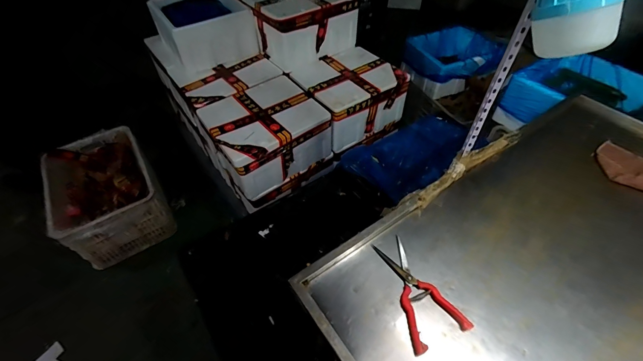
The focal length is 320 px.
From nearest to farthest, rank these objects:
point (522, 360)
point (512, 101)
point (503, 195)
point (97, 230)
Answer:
point (522, 360), point (503, 195), point (512, 101), point (97, 230)

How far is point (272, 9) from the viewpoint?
56.82 inches

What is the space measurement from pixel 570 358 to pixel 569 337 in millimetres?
36

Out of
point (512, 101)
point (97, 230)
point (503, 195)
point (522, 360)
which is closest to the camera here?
point (522, 360)

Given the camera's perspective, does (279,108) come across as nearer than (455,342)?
No

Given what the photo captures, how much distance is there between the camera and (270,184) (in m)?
1.37

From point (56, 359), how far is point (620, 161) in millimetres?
2006

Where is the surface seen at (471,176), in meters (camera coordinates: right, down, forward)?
(0.376, -0.009, 0.801)

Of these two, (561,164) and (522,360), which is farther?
(561,164)

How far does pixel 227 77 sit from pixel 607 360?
1.58 metres

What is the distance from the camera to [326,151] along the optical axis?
4.788 ft

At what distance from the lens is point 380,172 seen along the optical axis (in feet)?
3.96

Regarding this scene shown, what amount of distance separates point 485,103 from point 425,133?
1.943 ft

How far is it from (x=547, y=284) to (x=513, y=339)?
0.14 metres

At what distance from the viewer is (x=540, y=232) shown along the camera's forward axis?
69.6cm

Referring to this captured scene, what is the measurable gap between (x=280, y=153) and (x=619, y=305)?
104.1 centimetres

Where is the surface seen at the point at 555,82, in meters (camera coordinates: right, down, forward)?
(0.978, -0.410, 1.332)

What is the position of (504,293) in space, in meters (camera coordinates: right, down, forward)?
(0.355, 0.218, 0.618)

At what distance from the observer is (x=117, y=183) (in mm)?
1587

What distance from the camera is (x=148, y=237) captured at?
1660 millimetres

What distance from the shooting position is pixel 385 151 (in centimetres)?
126.6

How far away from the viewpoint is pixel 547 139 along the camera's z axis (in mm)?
882

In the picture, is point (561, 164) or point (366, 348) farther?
point (561, 164)
